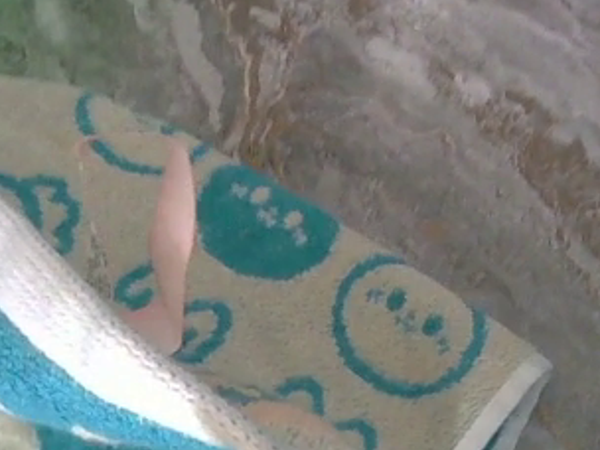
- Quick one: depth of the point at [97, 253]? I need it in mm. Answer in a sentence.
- The z-distance from the camera to the point at [97, 253] is 243 mm.
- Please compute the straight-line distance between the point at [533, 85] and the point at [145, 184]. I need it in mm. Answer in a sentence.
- distance from the point at [533, 85] to the point at [145, 184] is roughly 156 mm
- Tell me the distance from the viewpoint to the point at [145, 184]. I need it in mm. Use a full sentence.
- The distance from the camera to the point at [145, 184] comes out to 264 mm.
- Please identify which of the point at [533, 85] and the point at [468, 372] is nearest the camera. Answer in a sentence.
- Of the point at [468, 372] and the point at [533, 85], the one nearer the lens is the point at [468, 372].
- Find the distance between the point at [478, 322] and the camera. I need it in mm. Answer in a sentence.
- The image puts the point at [478, 322] at a depth of 239 mm.
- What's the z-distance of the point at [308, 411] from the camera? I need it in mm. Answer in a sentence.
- The distance from the camera to the point at [308, 411] is 229 mm.
